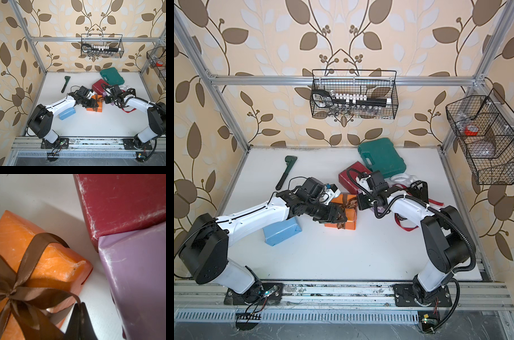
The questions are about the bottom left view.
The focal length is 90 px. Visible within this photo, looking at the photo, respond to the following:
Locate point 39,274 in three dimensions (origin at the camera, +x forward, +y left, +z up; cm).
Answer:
(9.9, 4.8, -1.8)

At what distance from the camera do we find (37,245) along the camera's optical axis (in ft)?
0.332

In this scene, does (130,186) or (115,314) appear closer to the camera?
(130,186)

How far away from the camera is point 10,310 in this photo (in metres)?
0.097

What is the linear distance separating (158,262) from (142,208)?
4.6 centimetres

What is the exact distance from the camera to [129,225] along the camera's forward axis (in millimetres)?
87

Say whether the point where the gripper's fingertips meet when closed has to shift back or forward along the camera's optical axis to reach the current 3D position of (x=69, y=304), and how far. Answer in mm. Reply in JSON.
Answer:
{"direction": "forward", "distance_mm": 25}

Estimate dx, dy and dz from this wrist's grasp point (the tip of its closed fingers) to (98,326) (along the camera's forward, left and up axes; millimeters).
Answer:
(59, -29, -57)

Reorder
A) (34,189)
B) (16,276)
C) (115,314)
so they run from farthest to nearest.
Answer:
(34,189)
(115,314)
(16,276)

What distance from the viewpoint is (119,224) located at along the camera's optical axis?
3.48 inches

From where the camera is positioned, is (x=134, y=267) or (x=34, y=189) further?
(x=34, y=189)

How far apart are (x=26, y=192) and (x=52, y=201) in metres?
0.082

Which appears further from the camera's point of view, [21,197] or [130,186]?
[21,197]

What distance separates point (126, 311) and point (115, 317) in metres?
0.088

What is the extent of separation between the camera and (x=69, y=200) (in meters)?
0.189

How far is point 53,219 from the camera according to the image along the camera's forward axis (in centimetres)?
19.3

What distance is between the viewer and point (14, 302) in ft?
0.315

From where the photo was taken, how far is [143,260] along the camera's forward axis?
80mm

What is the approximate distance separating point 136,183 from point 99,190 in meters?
0.035

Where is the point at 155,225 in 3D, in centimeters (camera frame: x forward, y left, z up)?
(8.3, -6.2, 2.5)

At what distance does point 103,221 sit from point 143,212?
35 millimetres

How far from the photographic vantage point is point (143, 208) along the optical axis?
0.085 m

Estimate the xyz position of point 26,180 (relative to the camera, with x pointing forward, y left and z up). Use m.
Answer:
(0.223, 0.143, 0.179)

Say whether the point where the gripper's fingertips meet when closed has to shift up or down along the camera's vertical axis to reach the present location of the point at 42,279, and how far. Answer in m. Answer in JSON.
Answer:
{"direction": "up", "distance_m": 0.026}

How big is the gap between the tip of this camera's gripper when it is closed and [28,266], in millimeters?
69

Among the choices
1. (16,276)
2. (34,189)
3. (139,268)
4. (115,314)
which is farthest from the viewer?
(34,189)

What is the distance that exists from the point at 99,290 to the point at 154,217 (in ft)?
0.392
